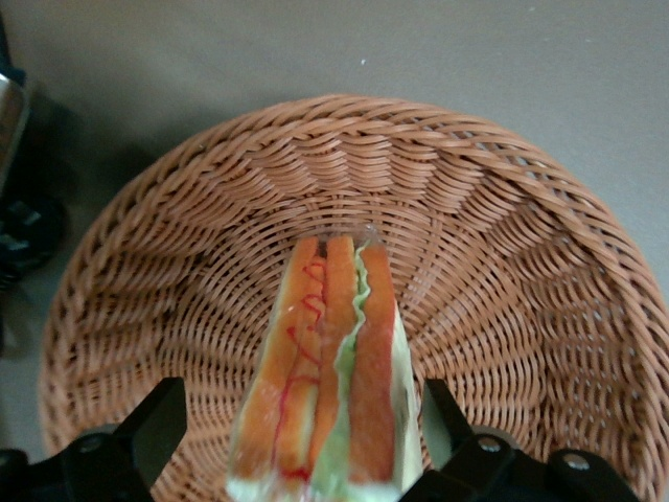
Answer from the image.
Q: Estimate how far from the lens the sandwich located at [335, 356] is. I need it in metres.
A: 0.135 m
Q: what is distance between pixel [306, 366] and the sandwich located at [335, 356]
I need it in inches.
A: 0.4 in
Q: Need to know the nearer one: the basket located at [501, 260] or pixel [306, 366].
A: pixel [306, 366]
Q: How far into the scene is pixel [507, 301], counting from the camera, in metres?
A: 0.212 m
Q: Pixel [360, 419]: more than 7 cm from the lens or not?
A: yes
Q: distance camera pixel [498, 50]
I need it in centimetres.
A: 20.6 cm
